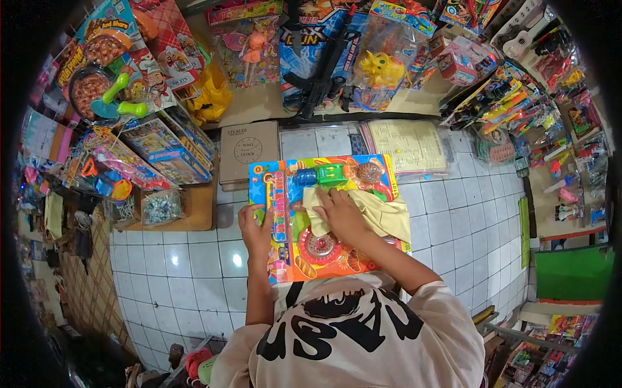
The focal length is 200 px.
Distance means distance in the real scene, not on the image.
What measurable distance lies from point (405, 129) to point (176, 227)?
4.530ft

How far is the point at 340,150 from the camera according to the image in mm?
1105

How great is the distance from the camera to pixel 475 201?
110.3cm

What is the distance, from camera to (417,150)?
1.059m

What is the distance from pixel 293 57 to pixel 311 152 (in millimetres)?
604

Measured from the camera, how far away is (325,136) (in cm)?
111.0

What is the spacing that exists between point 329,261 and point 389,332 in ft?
0.815

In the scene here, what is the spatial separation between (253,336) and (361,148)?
3.458 feet

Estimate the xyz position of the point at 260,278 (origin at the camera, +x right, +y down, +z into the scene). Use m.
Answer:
(-0.117, 0.165, 0.383)

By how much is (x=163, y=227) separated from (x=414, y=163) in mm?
1421

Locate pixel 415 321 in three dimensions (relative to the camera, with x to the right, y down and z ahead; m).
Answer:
(0.139, 0.170, 0.216)

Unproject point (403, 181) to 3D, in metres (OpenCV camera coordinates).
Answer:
(0.495, -0.110, 1.058)

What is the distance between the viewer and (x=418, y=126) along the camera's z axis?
42.56 inches

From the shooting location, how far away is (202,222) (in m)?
0.834

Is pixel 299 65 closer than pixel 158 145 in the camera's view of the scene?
No

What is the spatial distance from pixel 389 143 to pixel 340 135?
0.293 metres

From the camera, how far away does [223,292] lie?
35.04 inches

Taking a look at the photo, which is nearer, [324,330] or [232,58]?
[324,330]

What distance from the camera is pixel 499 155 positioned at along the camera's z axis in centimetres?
104.2

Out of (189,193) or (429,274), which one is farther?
(189,193)

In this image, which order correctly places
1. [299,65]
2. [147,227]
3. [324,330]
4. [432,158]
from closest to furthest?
[324,330]
[299,65]
[147,227]
[432,158]

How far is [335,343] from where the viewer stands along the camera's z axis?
203mm

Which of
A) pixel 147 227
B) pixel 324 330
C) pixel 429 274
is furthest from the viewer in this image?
pixel 147 227
